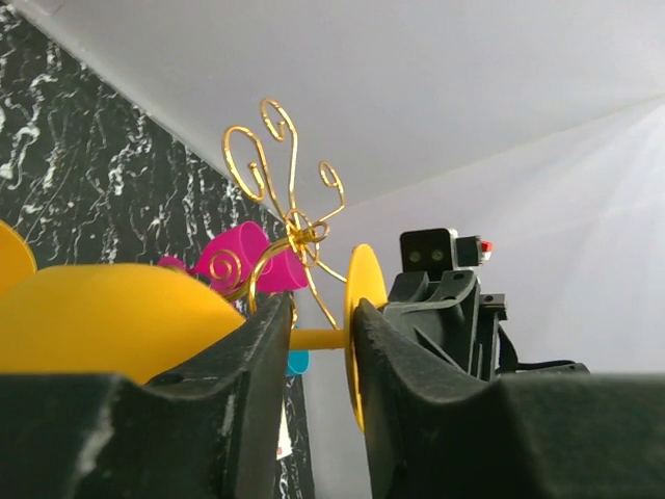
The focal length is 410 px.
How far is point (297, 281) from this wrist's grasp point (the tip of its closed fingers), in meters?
0.591

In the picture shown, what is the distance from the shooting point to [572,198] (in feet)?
2.822

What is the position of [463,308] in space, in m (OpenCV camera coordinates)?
(0.086, 0.035, 0.253)

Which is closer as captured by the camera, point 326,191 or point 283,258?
point 283,258

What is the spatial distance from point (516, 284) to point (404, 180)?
1.268 ft

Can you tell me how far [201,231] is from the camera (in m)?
0.774

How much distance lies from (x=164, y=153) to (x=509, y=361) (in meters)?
0.676

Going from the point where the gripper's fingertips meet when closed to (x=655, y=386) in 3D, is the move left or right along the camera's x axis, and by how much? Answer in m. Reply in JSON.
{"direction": "right", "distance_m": 0.029}

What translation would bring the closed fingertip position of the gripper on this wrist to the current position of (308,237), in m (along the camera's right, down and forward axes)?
(-0.013, -0.032, 0.217)

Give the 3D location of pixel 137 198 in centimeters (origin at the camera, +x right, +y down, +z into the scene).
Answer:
(-29.9, -8.7, 64.6)

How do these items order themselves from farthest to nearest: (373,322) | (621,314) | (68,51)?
(621,314) → (68,51) → (373,322)

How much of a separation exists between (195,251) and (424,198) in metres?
0.591

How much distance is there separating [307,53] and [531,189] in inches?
22.59

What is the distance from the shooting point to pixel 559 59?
0.782 meters

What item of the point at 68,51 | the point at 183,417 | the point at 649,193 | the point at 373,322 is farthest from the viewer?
the point at 649,193

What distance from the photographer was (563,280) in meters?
0.802

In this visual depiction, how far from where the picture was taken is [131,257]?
1.957ft

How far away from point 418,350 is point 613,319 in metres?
0.826

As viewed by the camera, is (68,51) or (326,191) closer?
(68,51)

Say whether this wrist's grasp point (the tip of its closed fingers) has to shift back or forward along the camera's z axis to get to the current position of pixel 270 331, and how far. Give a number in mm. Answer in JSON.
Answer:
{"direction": "back", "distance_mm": 43}

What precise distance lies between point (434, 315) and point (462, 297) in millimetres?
27

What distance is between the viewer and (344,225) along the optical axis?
3.700 feet

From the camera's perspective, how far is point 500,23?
70.7 cm

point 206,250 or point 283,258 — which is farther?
point 283,258

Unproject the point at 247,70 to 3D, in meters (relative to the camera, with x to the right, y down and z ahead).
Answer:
(-0.139, -0.327, 0.727)

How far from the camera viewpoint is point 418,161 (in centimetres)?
100.4

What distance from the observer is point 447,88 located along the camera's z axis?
821mm
